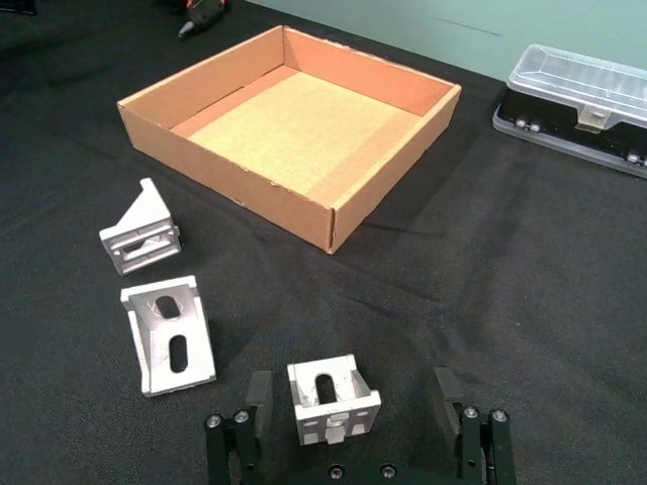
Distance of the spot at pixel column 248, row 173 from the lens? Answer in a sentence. From the viewpoint of this photo, the spot at pixel column 248, row 173 is 25.8 centimeters away.
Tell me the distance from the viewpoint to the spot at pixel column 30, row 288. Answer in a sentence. The distance between the lens and the spot at pixel column 30, row 288 is 23.5 centimeters.
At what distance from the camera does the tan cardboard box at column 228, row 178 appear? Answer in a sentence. From the viewpoint of this photo, the tan cardboard box at column 228, row 178 is 27.5 centimeters away.
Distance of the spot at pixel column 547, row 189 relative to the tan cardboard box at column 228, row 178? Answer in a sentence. The straight-line distance between the tan cardboard box at column 228, row 178 and the spot at pixel column 547, row 189 is 25.2 centimeters.
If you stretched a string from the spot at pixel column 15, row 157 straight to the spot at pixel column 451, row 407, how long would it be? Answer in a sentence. Taking depth into account, the spot at pixel column 15, row 157 and the spot at pixel column 451, row 407 are 36.2 centimeters apart.
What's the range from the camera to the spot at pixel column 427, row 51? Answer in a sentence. Seen from the camera, the spot at pixel column 427, row 51 lies at a depth of 74.2 centimeters.
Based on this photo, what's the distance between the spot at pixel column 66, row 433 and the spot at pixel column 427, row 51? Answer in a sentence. A string stretched from the spot at pixel column 66, row 433 to the spot at pixel column 427, row 51 would measure 78.3 centimeters.
